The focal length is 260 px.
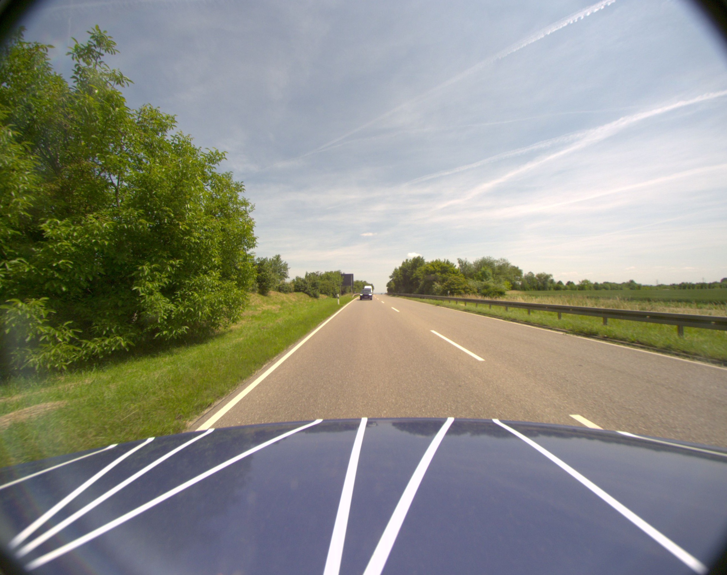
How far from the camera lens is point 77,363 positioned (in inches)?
209

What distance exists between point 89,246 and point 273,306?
14.9 meters

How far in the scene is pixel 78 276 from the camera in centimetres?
514

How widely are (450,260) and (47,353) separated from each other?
135 feet

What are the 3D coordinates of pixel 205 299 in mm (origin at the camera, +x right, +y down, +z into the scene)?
(-4265, 241, 6815)

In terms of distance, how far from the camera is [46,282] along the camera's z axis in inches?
184

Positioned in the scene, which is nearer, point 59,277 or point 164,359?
point 59,277

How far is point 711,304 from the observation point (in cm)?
2029

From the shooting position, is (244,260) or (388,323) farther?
(388,323)

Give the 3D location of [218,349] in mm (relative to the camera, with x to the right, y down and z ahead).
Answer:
(-4330, 1734, 7537)

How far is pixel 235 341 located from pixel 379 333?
4892mm

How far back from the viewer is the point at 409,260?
6193 cm

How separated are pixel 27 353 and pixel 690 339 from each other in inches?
631

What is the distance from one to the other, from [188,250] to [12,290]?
9.36 ft

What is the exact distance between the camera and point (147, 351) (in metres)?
7.27

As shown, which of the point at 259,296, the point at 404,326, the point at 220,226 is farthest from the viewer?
the point at 259,296

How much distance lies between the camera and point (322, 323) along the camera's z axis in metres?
12.3

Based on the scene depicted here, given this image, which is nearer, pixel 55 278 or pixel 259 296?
pixel 55 278

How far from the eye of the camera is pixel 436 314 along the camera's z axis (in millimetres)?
15931

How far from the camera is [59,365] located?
16.9 feet

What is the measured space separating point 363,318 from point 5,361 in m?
11.6

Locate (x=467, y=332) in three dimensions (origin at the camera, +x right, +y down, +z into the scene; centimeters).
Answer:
(375, 152, 928)

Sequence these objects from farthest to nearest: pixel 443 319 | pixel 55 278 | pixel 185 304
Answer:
pixel 443 319 > pixel 185 304 > pixel 55 278
